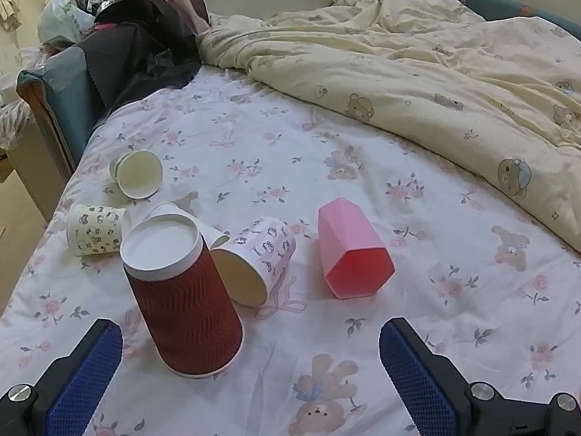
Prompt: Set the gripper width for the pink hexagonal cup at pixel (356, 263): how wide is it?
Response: ~6 cm.

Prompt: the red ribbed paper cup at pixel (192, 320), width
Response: ~6 cm.

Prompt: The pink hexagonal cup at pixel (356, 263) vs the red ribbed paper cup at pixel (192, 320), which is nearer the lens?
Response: The red ribbed paper cup.

